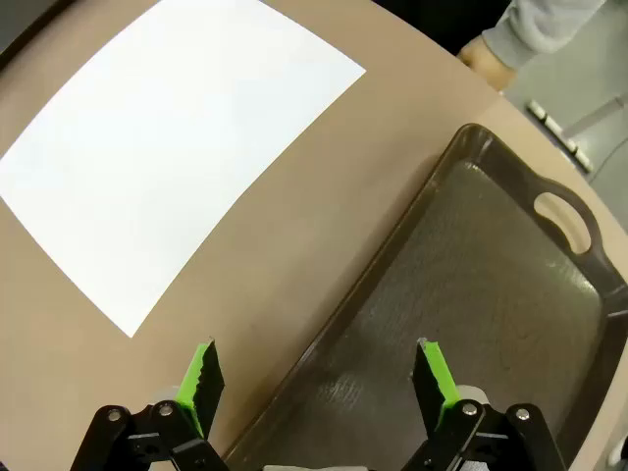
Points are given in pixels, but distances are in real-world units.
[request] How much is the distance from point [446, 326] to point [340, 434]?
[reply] 11.5 centimeters
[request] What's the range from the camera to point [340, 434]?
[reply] 23.1 centimeters
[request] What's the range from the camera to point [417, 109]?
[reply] 29.5 centimeters
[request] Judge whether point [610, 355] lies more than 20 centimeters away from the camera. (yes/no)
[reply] yes
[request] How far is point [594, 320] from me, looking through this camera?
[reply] 28.2 centimeters
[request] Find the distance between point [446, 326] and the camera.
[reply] 25.7 centimeters
